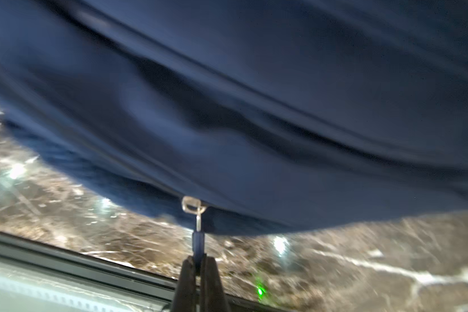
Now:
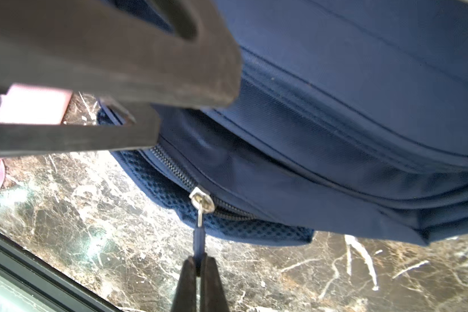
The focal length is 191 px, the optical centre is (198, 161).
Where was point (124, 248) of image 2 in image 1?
[52, 188]
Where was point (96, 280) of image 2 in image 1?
[45, 231]
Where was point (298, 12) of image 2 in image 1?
out of view
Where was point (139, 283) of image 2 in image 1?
[91, 224]
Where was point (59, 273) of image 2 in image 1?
[1, 232]
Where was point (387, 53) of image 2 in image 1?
out of view
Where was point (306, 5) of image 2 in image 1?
out of view
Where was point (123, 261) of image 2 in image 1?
[60, 204]
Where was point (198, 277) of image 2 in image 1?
on the gripper
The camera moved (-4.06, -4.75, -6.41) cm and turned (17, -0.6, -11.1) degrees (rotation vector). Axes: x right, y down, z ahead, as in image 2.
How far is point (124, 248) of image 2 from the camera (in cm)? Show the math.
Same point in image 1: (52, 188)
Lens distortion: small, but non-square pixels can throw off triangulation
Depth ~ 20.7 cm
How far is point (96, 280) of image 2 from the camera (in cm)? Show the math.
Same point in image 1: (45, 231)
Lens distortion: small, but non-square pixels can throw off triangulation
Depth ~ 22.8 cm
